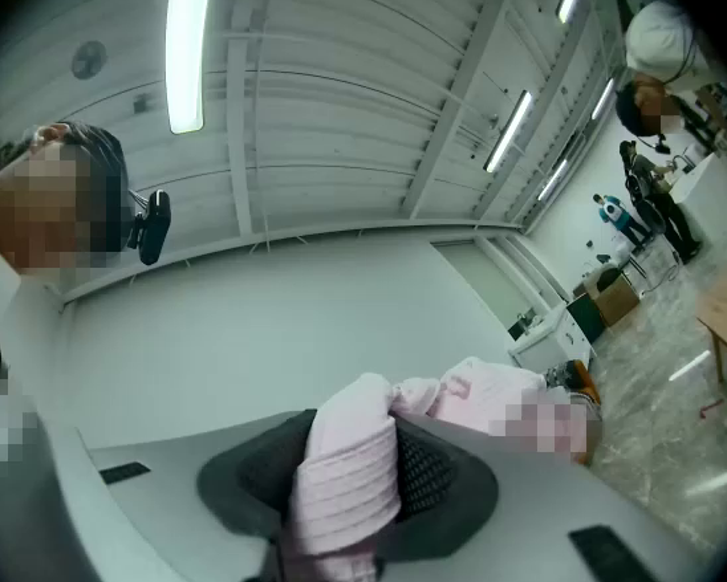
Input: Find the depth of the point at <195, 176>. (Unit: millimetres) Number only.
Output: 1084
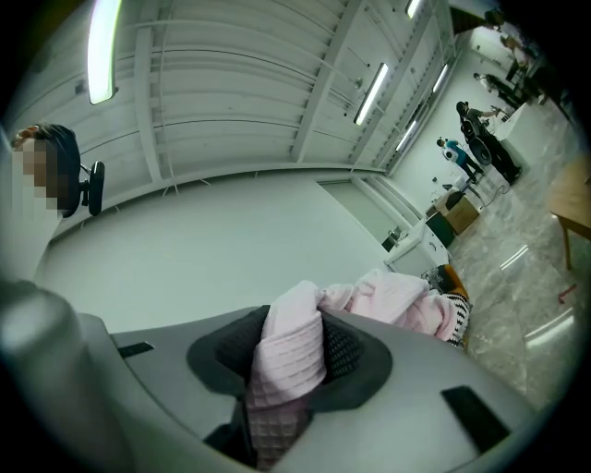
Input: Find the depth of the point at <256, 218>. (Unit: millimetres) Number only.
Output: 1294
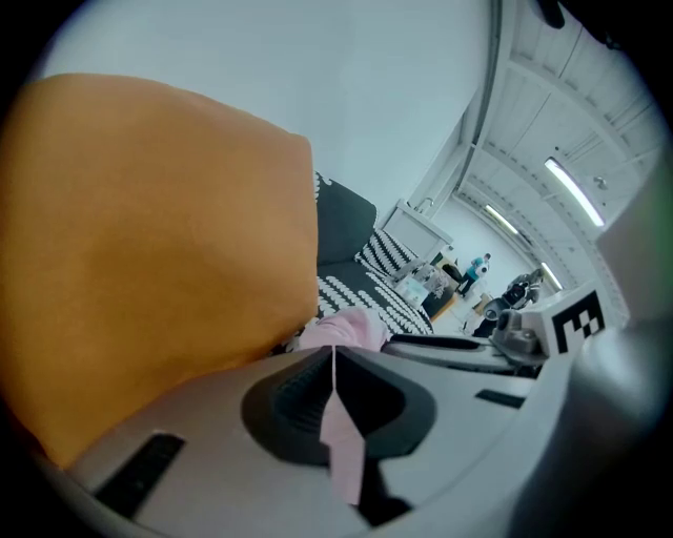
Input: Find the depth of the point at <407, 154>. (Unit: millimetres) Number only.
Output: 727
